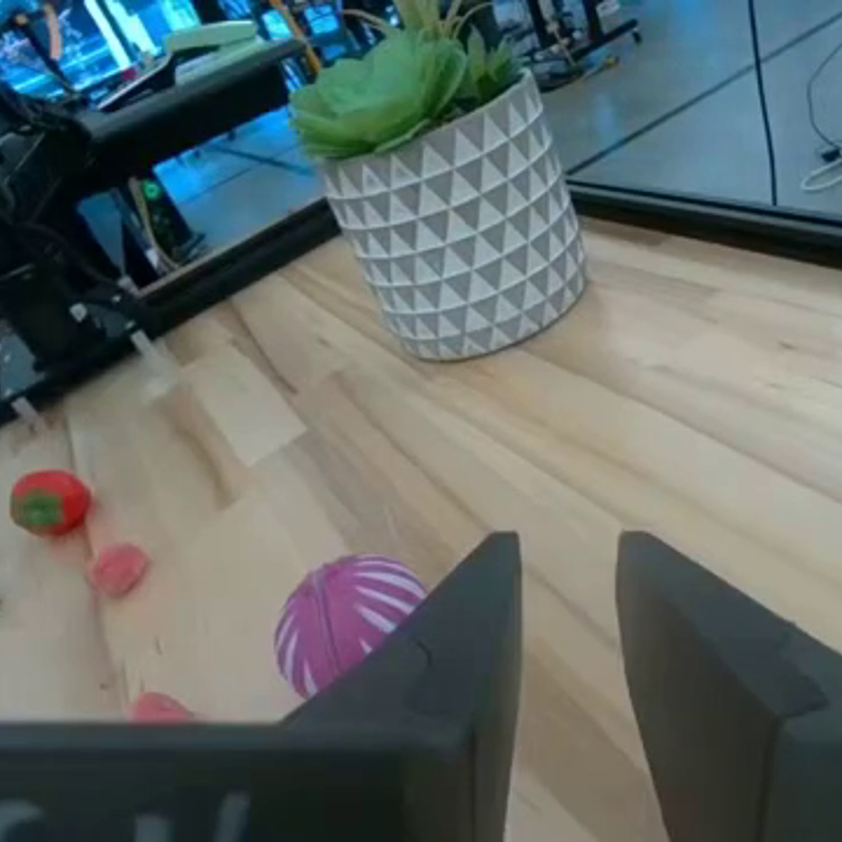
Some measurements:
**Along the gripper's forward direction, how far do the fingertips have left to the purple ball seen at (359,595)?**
about 12.4 centimetres

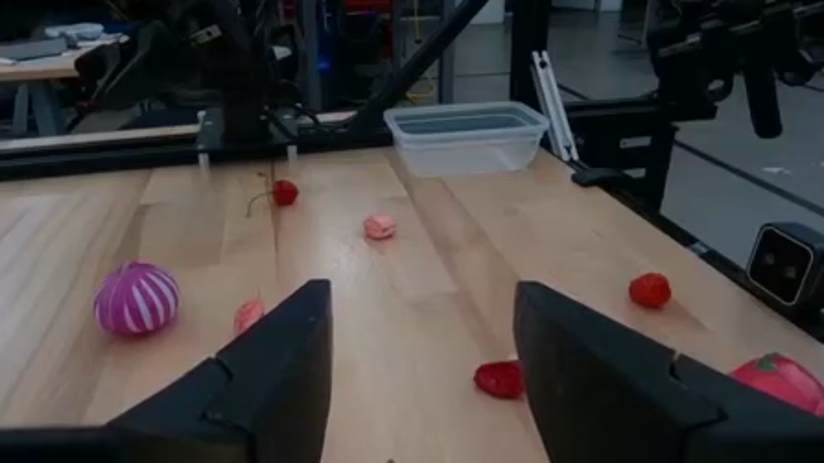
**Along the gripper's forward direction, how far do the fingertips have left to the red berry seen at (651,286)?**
about 27.6 centimetres

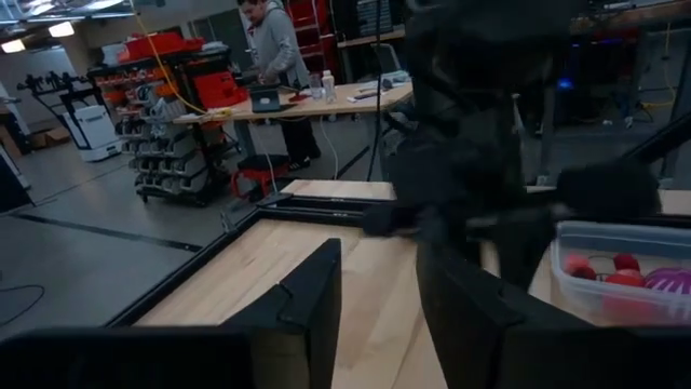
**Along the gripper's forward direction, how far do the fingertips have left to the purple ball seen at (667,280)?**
about 20.5 centimetres

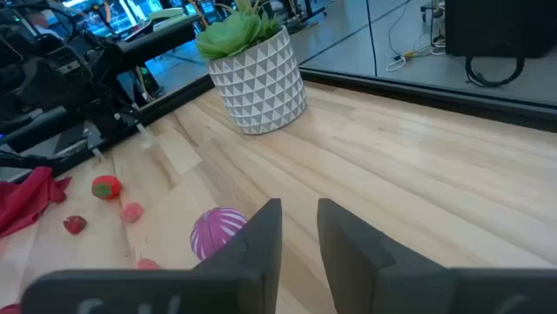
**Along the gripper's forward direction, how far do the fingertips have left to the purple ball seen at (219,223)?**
about 12.3 centimetres

